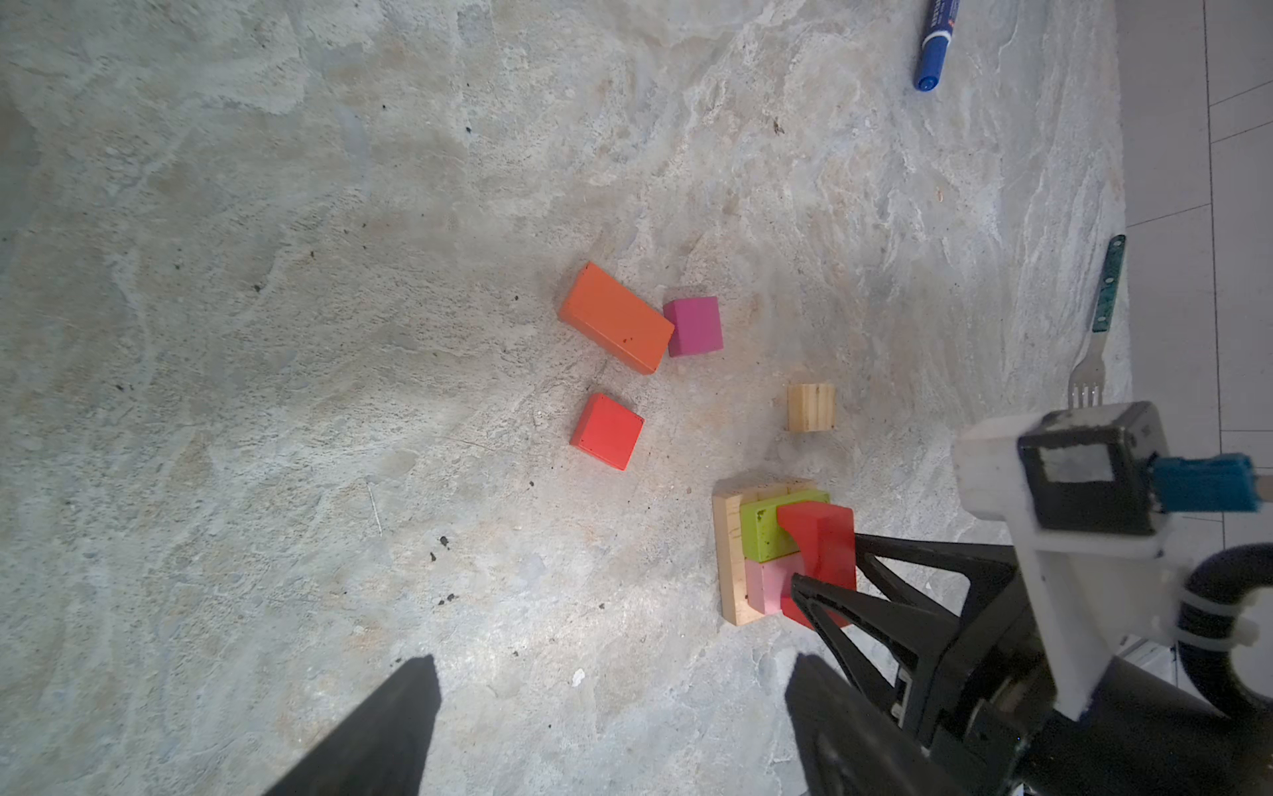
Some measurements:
**How wide is the small tan block located at x=811, y=406, for grasping purposes in inches?**
1.4 inches.

**I'm trying to tell which is farther from the camera, the small tan block located at x=811, y=406 or the blue marker pen located at x=935, y=42.**
The blue marker pen.

**What distance separates the red cube located at x=605, y=430 from the camera in inches?**
9.4 inches.

**How wide do my fingers need to spread to hold the red cube located at x=605, y=430 in inches?**
1.3 inches.

**the depth at the dark handle located at x=1109, y=290 in inches?**
18.7 inches.

**Find the depth of the red arch located at x=823, y=544. [inches]**
9.4 inches.

